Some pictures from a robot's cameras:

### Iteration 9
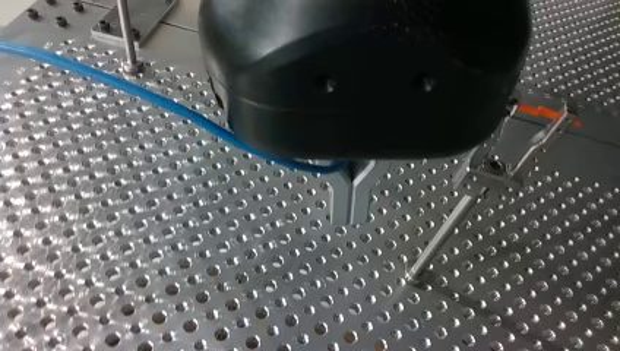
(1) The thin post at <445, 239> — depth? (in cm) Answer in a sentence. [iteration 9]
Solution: Its depth is about 28.8cm.
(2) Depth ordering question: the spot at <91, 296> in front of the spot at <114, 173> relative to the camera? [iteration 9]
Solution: yes

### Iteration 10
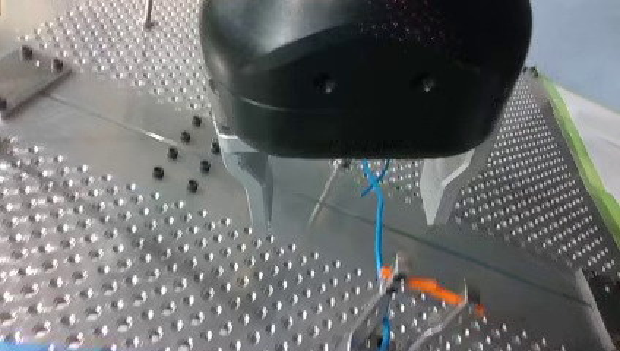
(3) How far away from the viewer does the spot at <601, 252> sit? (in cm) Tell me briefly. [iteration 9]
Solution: About 37.4cm from the camera.
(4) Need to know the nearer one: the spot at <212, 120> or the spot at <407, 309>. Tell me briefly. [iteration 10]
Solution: Closer: the spot at <407, 309>
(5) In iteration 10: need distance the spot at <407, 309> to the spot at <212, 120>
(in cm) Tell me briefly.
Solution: About 26.8cm.
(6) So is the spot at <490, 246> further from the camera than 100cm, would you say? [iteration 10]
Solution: no
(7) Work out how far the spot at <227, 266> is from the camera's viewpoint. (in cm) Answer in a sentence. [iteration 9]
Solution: It's 31.0cm away.
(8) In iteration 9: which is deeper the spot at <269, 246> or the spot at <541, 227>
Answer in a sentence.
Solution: The spot at <541, 227> is farther.
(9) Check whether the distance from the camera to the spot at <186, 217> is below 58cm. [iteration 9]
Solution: yes
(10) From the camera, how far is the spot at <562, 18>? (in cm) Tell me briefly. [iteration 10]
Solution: Close to 100.9cm.
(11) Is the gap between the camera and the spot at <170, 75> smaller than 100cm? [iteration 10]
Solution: yes
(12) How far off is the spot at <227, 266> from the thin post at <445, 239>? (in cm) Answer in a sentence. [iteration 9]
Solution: I get 14.8cm.
